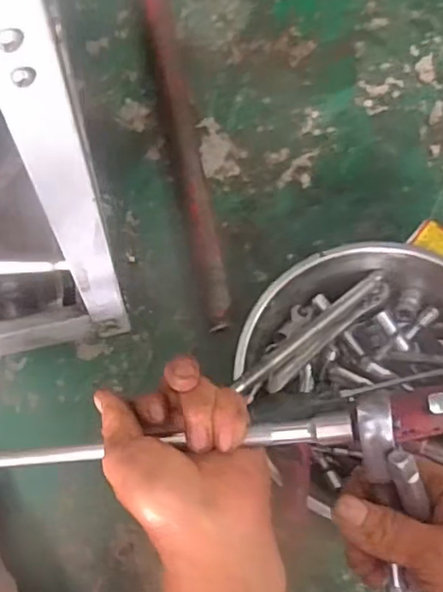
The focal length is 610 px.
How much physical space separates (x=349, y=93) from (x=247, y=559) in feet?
2.028

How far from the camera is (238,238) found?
2.442 ft

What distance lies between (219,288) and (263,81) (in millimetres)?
267

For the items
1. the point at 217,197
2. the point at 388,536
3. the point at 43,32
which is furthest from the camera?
the point at 217,197

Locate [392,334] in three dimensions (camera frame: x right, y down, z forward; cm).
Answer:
(16.8, 4.3, 64.3)

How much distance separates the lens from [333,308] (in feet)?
2.107

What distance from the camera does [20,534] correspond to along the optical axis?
1.888 feet

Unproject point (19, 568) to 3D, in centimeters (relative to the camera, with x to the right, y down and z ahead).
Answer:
(-20.5, 27.7, 56.5)

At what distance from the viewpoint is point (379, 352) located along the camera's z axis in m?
0.641

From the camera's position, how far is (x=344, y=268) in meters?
0.660

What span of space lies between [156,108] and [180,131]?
56mm

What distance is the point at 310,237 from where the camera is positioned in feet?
2.371

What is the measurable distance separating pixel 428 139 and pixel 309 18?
204mm

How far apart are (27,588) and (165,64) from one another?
1.957 ft

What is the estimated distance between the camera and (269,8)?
0.815 meters

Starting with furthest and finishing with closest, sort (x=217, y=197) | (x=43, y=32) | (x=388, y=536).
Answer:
(x=217, y=197), (x=388, y=536), (x=43, y=32)

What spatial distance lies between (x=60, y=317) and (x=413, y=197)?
438 millimetres

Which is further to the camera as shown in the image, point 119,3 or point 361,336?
point 119,3

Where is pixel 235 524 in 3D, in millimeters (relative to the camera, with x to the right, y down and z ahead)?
(7, 111, 284)

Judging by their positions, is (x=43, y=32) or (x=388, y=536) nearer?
(x=43, y=32)

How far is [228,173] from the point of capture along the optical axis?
753 millimetres

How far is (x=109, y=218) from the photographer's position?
0.717m

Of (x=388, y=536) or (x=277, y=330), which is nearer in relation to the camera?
(x=388, y=536)
